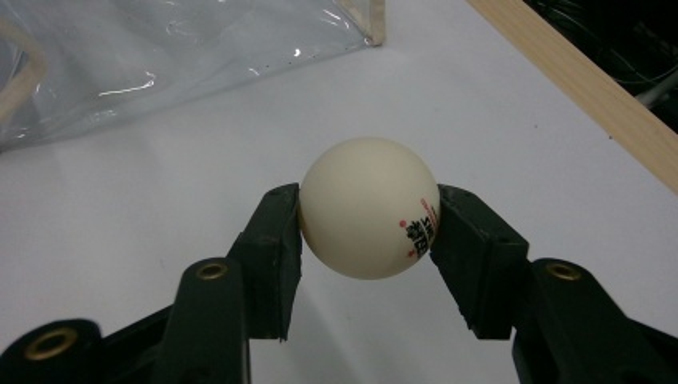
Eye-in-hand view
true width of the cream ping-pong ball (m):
0.034
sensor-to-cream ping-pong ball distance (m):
0.076
